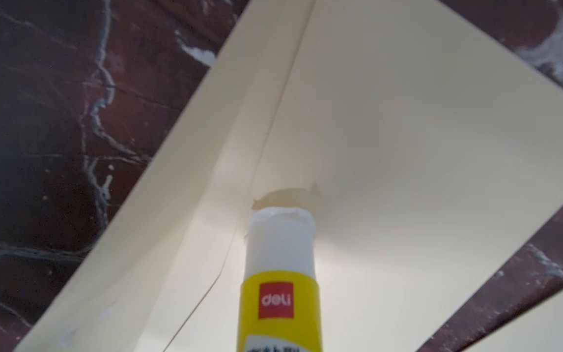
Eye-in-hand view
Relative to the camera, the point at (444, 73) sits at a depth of 4 in.
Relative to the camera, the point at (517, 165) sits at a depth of 4 in.
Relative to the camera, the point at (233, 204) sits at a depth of 5 in.
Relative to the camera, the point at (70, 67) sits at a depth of 4 in.
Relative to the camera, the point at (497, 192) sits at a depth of 4 in.
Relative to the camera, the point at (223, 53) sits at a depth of 4 in.
